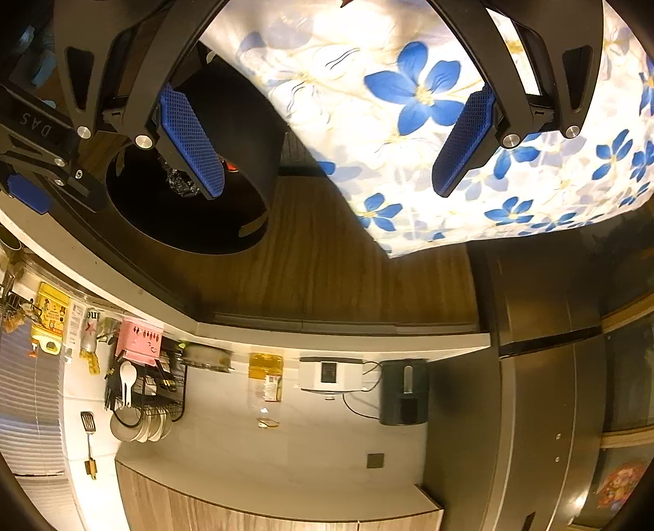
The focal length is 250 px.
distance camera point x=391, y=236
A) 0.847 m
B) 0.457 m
B
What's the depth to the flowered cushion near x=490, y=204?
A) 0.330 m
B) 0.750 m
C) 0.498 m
A
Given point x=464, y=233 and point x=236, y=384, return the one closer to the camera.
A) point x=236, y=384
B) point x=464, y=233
B
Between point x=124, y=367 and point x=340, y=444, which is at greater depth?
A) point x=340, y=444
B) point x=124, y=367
A
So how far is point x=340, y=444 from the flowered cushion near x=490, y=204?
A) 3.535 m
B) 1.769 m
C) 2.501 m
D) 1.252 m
D
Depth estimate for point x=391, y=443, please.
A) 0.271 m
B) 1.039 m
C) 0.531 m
B
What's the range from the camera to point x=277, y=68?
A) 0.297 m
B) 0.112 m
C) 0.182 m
C
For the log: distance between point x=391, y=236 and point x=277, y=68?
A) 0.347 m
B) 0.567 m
A
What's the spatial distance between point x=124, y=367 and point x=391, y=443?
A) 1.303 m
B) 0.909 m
A
